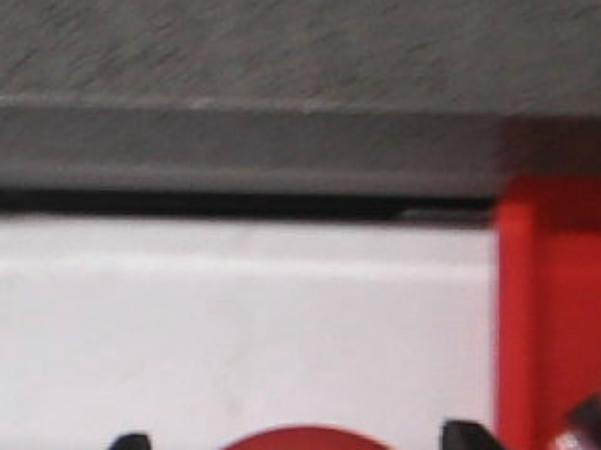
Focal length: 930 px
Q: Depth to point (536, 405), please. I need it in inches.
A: 14 inches.
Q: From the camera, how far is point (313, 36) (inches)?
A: 14 inches.
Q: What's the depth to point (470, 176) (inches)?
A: 15 inches.
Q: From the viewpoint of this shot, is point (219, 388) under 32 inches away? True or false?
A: True.
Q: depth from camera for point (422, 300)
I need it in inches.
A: 15 inches.
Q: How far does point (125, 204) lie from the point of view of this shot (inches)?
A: 17 inches.
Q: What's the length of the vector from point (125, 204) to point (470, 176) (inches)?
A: 6 inches.
